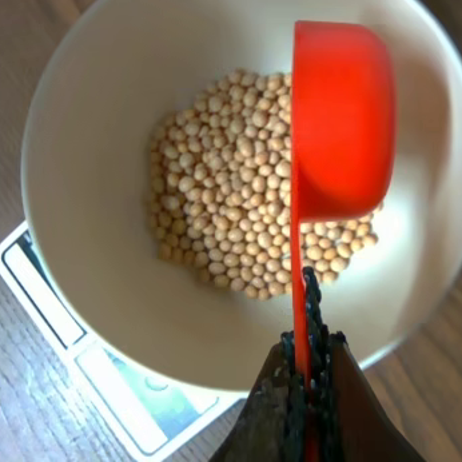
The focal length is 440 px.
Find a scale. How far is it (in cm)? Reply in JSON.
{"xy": [156, 413], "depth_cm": 23.2}
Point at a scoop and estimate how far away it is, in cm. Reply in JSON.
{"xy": [343, 86], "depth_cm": 11.1}
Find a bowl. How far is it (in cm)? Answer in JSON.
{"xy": [164, 35], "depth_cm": 18.9}
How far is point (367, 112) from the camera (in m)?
0.112
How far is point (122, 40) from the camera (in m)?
0.178
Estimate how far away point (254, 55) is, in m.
0.214
